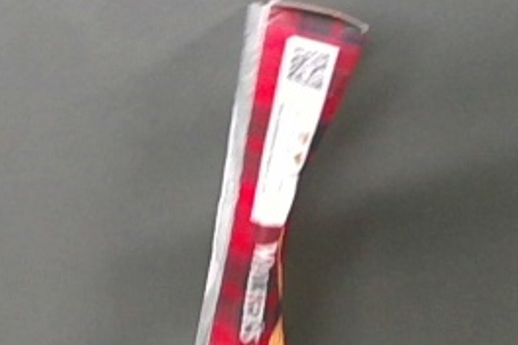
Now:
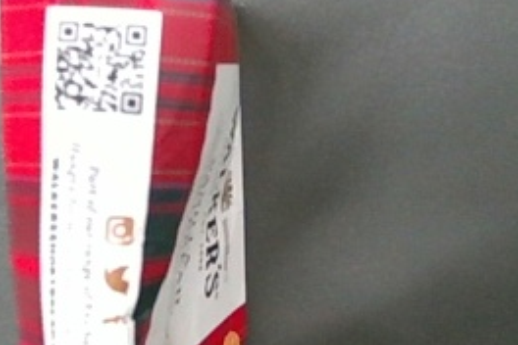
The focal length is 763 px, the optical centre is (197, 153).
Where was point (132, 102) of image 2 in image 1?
[318, 85]
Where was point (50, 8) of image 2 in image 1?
[291, 36]
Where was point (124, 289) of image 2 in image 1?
[298, 164]
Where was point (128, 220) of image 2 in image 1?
[306, 135]
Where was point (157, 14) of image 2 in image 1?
[336, 49]
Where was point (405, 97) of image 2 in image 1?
[411, 85]
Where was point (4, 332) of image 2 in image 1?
[152, 177]
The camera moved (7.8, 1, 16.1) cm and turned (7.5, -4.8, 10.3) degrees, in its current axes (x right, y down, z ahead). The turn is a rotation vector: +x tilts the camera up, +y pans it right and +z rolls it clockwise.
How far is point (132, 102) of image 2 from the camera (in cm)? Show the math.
Same point in image 1: (318, 85)
Lens distortion: small
Corrected for the turn = (318, 85) rotated by (-7.5, 4.8, -10.3) degrees = (378, 158)
Shift in x = 378 - 132 = 246 px
Pixels from centre = 378 - 197 = 181 px
Depth = (focal length * move right - pixels from centre * move ahead) / shift = (763 * 7.8 - 181 * 16.1) / 246 = (5951.4 - 2914.1) / 246 = 3037.3 / 246 = 12.3 cm
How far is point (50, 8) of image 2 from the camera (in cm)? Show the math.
Same point in image 1: (291, 36)
Lens distortion: small
Corrected for the turn = (291, 36) rotated by (-7.5, 4.8, -10.3) degrees = (341, 115)
Shift in x = 341 - 50 = 291 px
Pixels from centre = 341 - 197 = 144 px
Depth = (focal length * move right - pixels from centre * move ahead) / shift = (763 * 7.8 - 144 * 16.1) / 291 = (5951.4 - 2318.4) / 291 = 3633 / 291 = 12.5 cm
